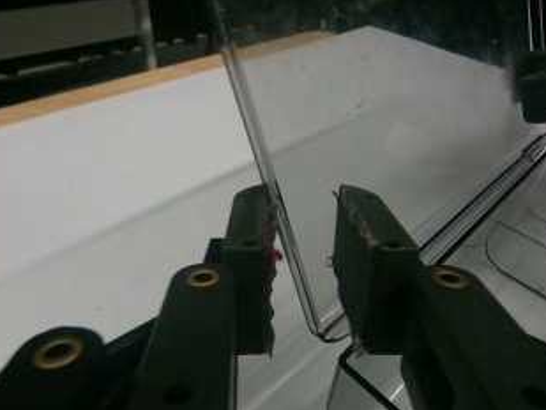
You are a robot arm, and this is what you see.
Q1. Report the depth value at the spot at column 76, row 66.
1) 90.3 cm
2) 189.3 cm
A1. 2) 189.3 cm

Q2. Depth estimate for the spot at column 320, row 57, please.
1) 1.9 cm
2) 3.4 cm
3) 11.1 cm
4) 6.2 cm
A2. 3) 11.1 cm

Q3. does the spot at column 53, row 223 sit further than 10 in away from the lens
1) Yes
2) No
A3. 2) No

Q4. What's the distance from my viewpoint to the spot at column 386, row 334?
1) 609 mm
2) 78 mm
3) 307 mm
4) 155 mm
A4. 2) 78 mm

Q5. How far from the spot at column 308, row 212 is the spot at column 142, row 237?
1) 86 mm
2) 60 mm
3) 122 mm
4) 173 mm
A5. 3) 122 mm

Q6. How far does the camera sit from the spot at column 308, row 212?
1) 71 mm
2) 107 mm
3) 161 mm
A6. 2) 107 mm

